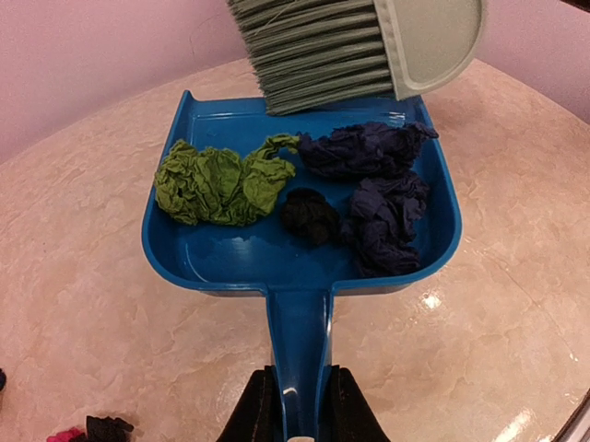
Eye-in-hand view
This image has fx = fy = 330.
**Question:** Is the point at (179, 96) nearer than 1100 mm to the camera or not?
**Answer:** Yes

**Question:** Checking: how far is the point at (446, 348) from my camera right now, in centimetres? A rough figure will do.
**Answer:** Approximately 20 cm.

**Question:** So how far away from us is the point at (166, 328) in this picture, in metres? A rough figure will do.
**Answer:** It's roughly 0.22 m from the lens.

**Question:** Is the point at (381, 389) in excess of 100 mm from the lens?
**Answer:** Yes

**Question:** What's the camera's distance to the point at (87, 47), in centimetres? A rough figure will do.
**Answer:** Maybe 44 cm.

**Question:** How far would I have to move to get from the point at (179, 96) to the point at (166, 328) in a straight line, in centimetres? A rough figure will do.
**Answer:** approx 40 cm

